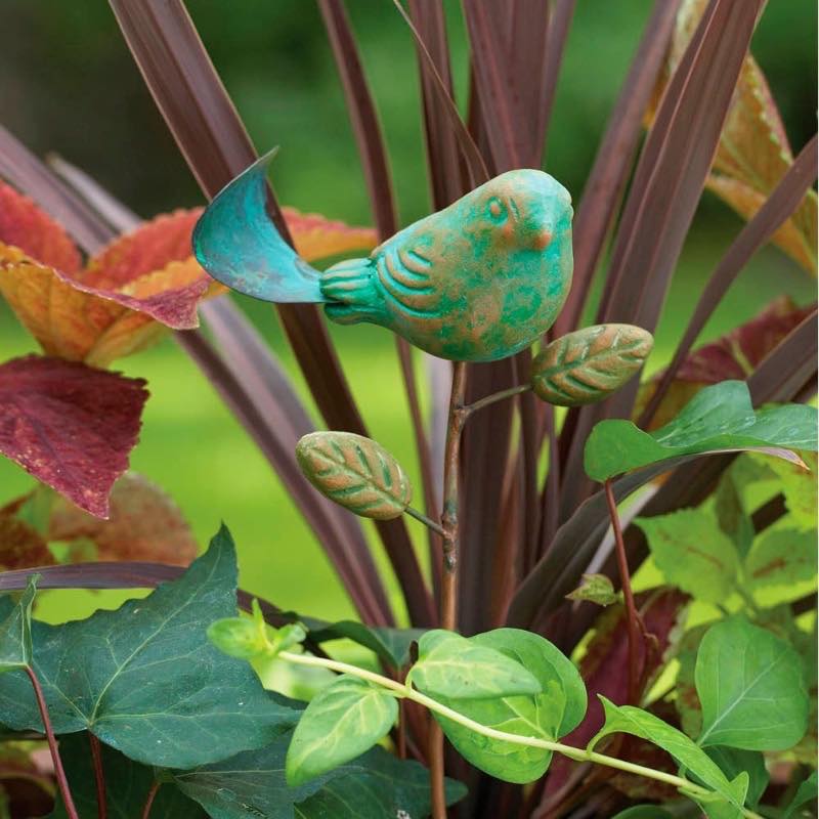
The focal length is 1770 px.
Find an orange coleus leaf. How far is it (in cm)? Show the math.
Position in the image: (128, 525)
Edges: (50, 517), (192, 533)
Size in the image = sqrt((192 - 50)^2 + (533 - 517)^2) = 143 px
True size ≈ 6.2 cm
Distance from the camera = focal length * true size / size in the image = 1770 * 6.2 / 143 = 76.7 cm
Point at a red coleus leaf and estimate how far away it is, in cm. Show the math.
Position in the image: (616, 664)
Edges: (547, 791), (667, 587)
Size in the image = sqrt((667 - 547)^2 + (791 - 587)^2) = 237 px
True size ≈ 9.2 cm
Distance from the camera = focal length * true size / size in the image = 1770 * 9.2 / 237 = 68.7 cm
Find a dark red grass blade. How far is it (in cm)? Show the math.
Position in the image: (570, 554)
Edges: (513, 626), (677, 462)
Size in the image = sqrt((677 - 513)^2 + (626 - 462)^2) = 232 px
True size ≈ 8.1 cm
Distance from the camera = focal length * true size / size in the image = 1770 * 8.1 / 232 = 61.8 cm
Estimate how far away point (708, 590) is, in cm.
66.8
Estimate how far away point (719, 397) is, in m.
0.575
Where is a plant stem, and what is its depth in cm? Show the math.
Position in the image: (628, 597)
Edges: (609, 480), (636, 703)
Size in the image = sqrt((636 - 609)^2 + (703 - 480)^2) = 225 px
True size ≈ 7.4 cm
Distance from the camera = focal length * true size / size in the image = 1770 * 7.4 / 225 = 58.2 cm
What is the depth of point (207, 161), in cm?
63.8
